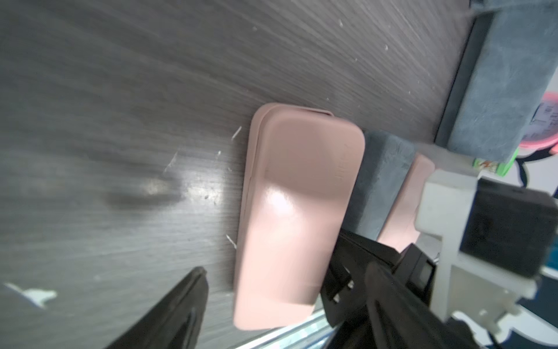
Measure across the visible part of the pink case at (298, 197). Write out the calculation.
Actual span ≈ 14.8 cm
Opposite edges: (281, 326), (311, 108)
Apparent span = √((311 - 281)² + (326 - 108)²) = 220 px
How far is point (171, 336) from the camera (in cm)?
7.4
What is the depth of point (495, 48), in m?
0.229
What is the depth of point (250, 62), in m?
0.115
